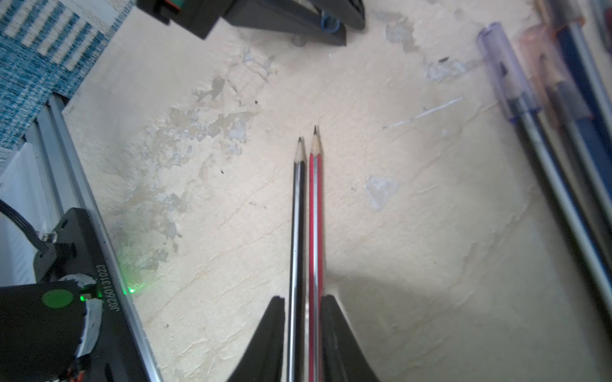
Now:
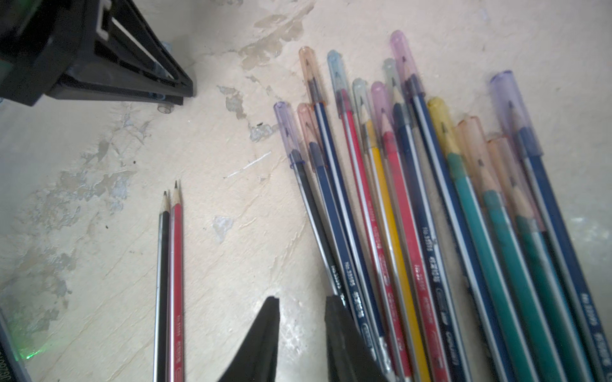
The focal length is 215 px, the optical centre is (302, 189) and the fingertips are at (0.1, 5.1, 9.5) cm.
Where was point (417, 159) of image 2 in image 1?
out of view
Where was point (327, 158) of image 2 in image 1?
[595, 106]
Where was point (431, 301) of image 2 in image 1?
out of view
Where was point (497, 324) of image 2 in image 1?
out of view
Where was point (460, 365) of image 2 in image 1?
out of view
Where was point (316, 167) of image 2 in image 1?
[575, 119]
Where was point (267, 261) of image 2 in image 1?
[458, 247]
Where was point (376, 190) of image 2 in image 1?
out of view
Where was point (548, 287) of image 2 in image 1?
out of view
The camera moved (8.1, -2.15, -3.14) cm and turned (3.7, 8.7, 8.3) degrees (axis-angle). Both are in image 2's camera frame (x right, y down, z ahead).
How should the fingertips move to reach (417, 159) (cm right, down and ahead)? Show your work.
Same point in image 1: out of view, so can't triangulate
Depth ≈ 12.0 cm
Right of the camera = (x - centre x) * depth / focal length = (417 - 302) * 12.0 / 215 = 6.4 cm
Down from the camera = (y - centre y) * depth / focal length = (159 - 189) * 12.0 / 215 = -1.7 cm
From the fingertips = (right, down, depth) - fingertips = (6.4, -1.7, 12.0) - (0.1, 5.1, 9.5) = (6.3, -6.8, 2.5) cm
Between the fingers? no
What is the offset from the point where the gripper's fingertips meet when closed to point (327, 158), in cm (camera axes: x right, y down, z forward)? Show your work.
Same point in image 1: (595, 106)
Lens distortion: small
Corrected for the turn = (595, 106) rotated by (-3.7, -8.7, -8.3) degrees = (501, 102)
Parallax in x = 501 - 327 = 174 px
Pixels from centre = 501 - 302 = 199 px
Depth = (focal length * move right - pixels from centre * move ahead) / parallax = (215 * 8.1 - 199 * (-3.14)) / 174 = (1741.5 - (-624.86)) / 174 = 2366.36 / 174 = 13.6 cm
Right of the camera ≈ 1.6 cm
Down from the camera ≈ -1.8 cm
From the fingertips = (right, down, depth) - fingertips = (1.6, -1.8, 13.6) - (0.1, 5.1, 9.5) = (1.5, -6.9, 4.1) cm
Between the fingers? no
